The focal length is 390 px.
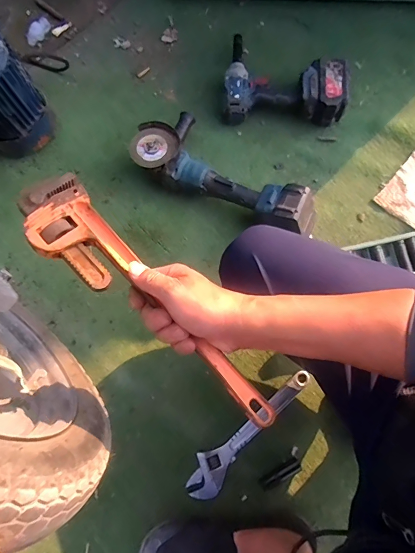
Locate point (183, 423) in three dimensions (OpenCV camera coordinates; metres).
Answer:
(-0.043, 0.266, 0.709)

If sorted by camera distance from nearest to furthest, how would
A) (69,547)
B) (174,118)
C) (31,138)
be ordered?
(69,547), (31,138), (174,118)

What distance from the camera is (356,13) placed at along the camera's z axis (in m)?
0.86

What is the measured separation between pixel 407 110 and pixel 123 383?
0.85 m

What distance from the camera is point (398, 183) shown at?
837mm

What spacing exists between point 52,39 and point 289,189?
0.69 m

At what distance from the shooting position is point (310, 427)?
0.73 m

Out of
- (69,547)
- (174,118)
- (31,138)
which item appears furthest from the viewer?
(174,118)

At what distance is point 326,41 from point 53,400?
93.4 centimetres

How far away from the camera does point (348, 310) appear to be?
368 millimetres

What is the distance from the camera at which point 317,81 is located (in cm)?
81.5

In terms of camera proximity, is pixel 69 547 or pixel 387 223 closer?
pixel 69 547

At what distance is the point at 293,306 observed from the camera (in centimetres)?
37.8

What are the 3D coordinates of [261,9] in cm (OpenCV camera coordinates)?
(12.5, -62.0, 91.0)

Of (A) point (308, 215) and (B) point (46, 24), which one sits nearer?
(A) point (308, 215)

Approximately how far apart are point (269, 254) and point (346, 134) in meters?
0.48

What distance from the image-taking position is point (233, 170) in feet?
2.82

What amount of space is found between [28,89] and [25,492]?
2.265 ft

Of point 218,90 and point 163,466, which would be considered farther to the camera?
point 218,90

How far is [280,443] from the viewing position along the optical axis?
0.72 m

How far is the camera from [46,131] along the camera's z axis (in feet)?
2.63

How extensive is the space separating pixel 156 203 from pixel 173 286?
1.514ft

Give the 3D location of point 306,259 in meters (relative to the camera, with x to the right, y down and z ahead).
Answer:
(0.135, -0.023, 0.537)
